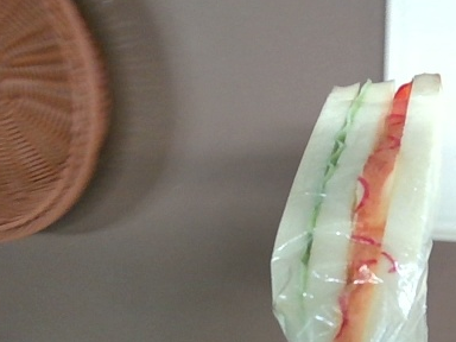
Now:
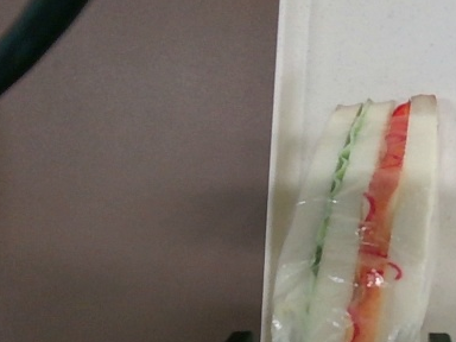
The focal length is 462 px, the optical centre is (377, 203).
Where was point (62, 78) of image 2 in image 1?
[240, 22]
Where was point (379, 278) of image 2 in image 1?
moved
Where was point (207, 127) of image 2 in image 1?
[342, 48]
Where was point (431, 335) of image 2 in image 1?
on the gripper
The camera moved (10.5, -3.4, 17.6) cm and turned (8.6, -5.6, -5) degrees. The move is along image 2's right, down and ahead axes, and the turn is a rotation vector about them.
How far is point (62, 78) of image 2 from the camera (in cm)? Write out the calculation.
Same point in image 1: (240, 22)
Lens distortion: small
Without the rotation = (240, 22) rotated by (-8.6, 5.6, 5) degrees = (305, 93)
Shift in x = 305 - 62 = 243 px
Pixels from centre = 305 - 377 = -72 px
Depth = (focal length * move right - pixels from centre * move ahead) / shift = (462 * 10.5 - (-72) * 17.6) / 243 = (4851 - (-1267.2)) / 243 = 6118.2 / 243 = 25.2 cm
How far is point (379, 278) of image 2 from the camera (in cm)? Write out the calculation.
Same point in image 1: it moved, so can't triangulate
Depth by eye ≈ 15.3 cm
